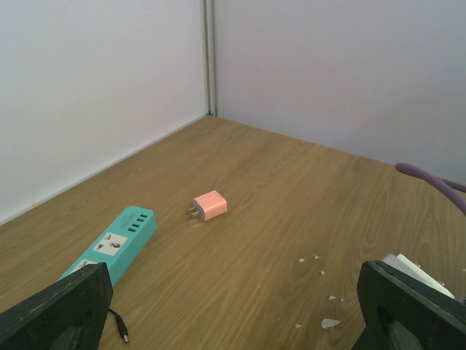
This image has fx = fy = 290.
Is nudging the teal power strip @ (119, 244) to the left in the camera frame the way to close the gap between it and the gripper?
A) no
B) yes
A)

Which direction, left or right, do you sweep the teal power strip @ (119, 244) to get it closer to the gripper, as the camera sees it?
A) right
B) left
A)

